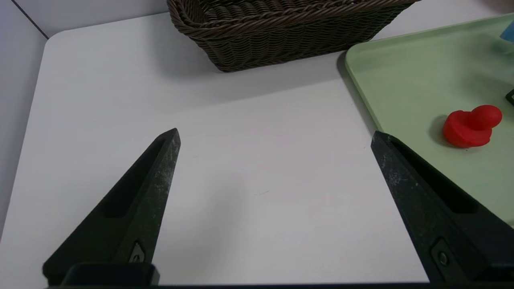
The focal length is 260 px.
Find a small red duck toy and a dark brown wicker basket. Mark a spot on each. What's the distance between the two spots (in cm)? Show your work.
Small red duck toy: at (468, 125), depth ≈ 27.7 cm
Dark brown wicker basket: at (252, 33), depth ≈ 27.6 cm
Offset in the image plane ≈ 25.3 cm
Depth offset = 27.7 − 27.6 = 0.1 cm
Total distance = √(offset in the image plane² + depth offset²) = √(25.3² + 0.1²) = 25.3 cm
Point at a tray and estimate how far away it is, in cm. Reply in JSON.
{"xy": [429, 73], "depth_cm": 34.3}
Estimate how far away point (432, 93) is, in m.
0.327
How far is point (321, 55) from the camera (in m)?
0.369
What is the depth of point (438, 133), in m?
0.300
